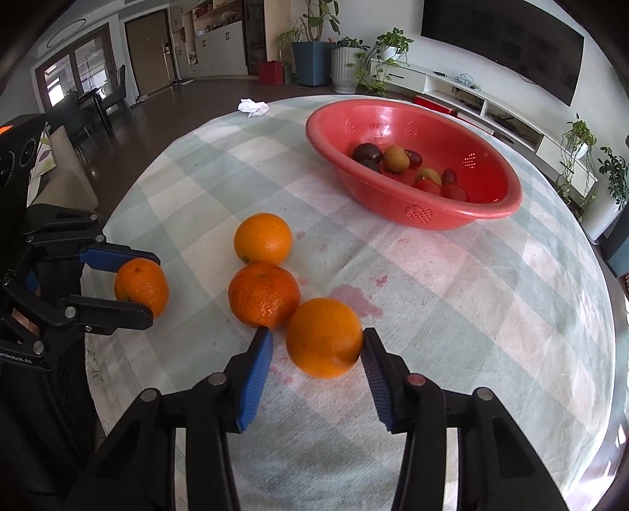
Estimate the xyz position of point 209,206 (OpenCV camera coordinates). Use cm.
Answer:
(-9.5, -6.0, 19.6)

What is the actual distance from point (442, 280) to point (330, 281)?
81mm

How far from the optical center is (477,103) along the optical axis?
126.6 centimetres

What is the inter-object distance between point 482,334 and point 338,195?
0.528ft

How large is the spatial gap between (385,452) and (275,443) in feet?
0.19

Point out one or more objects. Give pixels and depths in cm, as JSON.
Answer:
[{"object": "red plastic colander bowl", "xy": [416, 212], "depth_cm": 14.7}, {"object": "pale green-and-white checked cloth", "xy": [451, 275], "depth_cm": 15.8}]

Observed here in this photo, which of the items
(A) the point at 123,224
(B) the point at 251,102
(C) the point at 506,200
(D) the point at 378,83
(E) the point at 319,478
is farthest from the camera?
(D) the point at 378,83

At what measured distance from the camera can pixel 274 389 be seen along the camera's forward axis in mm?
118

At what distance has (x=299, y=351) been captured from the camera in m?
0.11

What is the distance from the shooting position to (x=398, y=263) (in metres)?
0.16

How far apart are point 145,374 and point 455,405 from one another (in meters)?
0.16

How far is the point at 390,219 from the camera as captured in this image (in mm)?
176

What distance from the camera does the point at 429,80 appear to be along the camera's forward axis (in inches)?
50.90

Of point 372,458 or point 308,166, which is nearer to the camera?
point 372,458

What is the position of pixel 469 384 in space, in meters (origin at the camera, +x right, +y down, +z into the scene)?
(0.095, 0.068, 0.115)

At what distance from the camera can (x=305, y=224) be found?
0.18m

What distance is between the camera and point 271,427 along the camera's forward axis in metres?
0.11

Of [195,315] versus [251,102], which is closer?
[195,315]
